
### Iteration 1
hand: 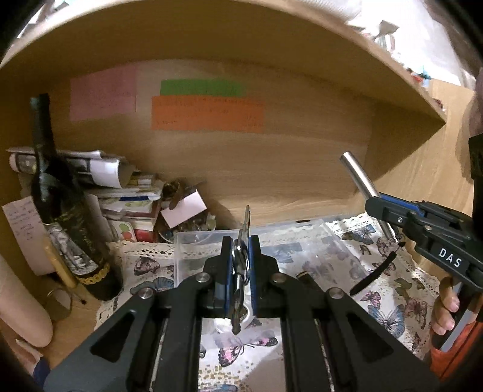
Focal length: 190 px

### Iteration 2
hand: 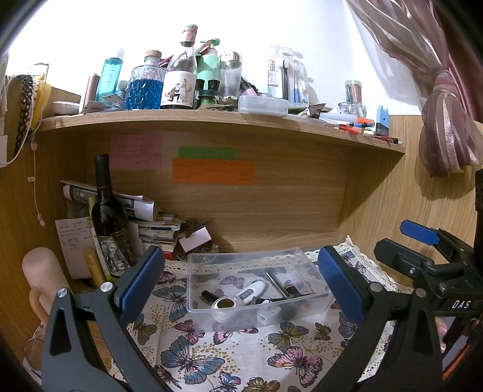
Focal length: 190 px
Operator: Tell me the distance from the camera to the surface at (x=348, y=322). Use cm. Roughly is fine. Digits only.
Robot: 26
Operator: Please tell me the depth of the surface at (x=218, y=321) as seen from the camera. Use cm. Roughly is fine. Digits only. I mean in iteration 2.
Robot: 24
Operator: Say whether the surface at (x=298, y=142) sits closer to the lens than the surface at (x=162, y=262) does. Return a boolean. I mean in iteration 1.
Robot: False
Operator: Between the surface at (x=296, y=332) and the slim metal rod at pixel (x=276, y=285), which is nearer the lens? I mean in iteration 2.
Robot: surface at (x=296, y=332)
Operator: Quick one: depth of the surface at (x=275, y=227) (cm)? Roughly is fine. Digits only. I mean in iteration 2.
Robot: 53
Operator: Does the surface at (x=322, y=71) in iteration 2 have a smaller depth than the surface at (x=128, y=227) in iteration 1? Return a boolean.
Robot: False
